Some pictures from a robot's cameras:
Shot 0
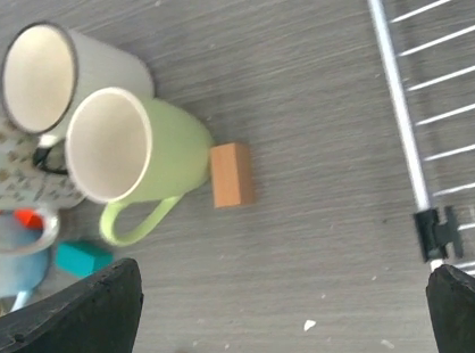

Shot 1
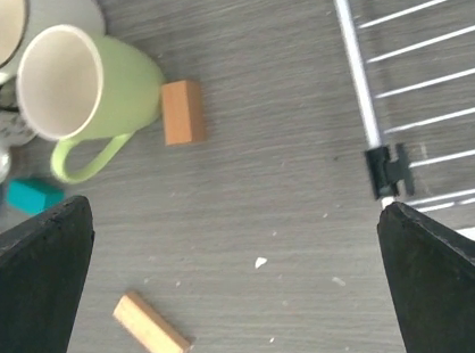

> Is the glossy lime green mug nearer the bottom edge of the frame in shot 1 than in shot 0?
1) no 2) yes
1
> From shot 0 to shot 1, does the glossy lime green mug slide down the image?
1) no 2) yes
1
